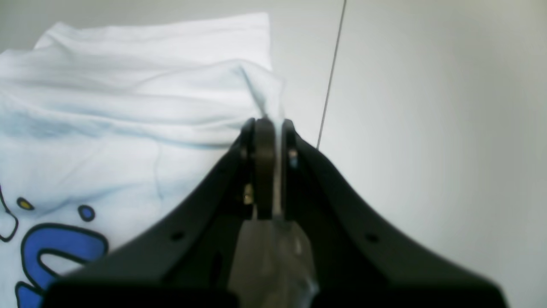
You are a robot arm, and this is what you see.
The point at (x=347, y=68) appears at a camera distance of 7.1 inches.
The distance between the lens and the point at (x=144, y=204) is 5.7 inches.
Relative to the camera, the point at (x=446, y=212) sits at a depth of 6.4 inches.
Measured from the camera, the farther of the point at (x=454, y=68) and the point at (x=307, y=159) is the point at (x=454, y=68).
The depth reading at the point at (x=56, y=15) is 7.3 inches.
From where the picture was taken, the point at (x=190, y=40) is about 6.4 inches away.
